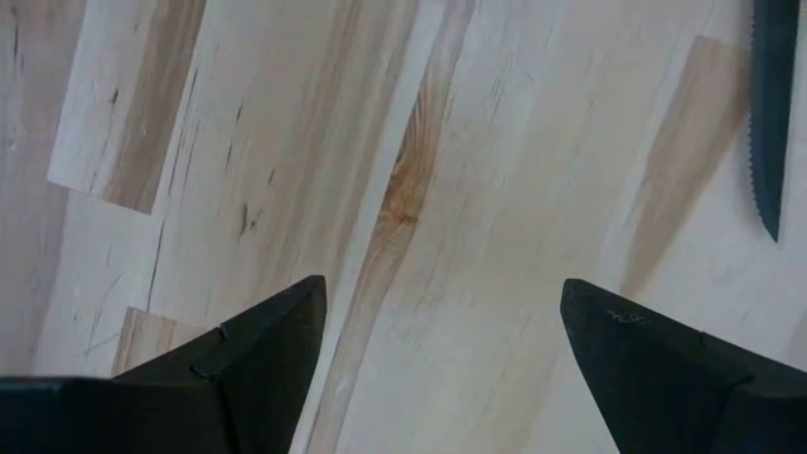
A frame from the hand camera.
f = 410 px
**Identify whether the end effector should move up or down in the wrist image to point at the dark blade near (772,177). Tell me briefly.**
Looks like up.

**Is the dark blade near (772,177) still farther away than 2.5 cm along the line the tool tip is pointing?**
Yes

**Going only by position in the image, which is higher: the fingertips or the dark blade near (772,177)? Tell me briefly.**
The dark blade near (772,177) is higher in the image.

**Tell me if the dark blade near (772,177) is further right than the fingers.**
Yes

